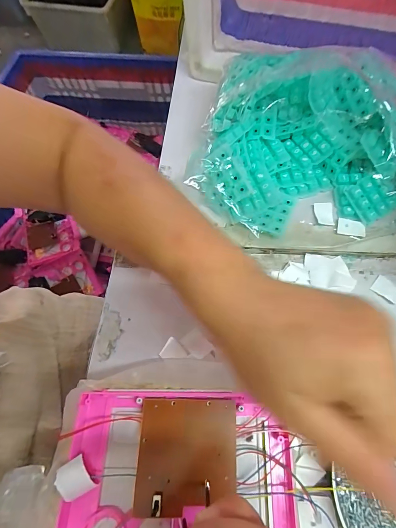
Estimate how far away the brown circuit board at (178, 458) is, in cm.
21.5
